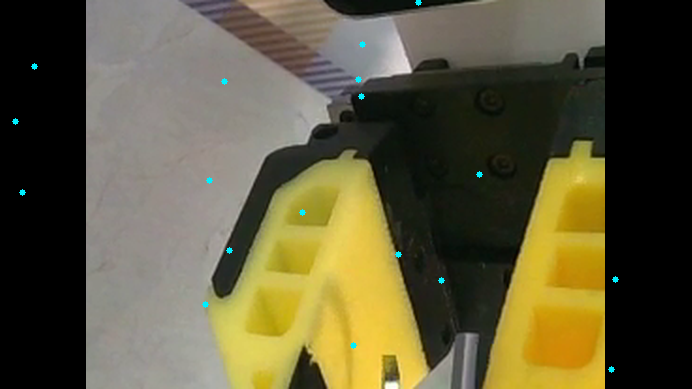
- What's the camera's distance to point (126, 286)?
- 40 cm
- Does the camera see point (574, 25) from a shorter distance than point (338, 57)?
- yep
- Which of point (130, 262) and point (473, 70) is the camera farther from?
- point (130, 262)
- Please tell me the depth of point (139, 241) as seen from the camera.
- 42 cm
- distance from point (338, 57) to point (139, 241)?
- 32 cm
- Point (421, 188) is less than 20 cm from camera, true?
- yep
